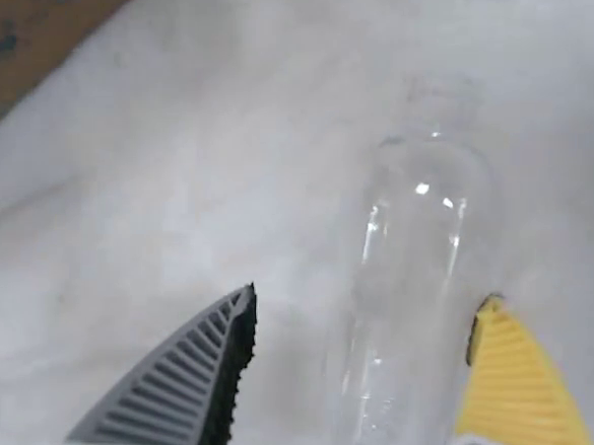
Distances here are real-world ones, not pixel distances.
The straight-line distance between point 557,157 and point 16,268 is 178 millimetres.
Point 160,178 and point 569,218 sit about 126 millimetres from each other.
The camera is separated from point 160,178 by 145 millimetres.
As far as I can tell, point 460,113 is 135 millimetres from the camera.
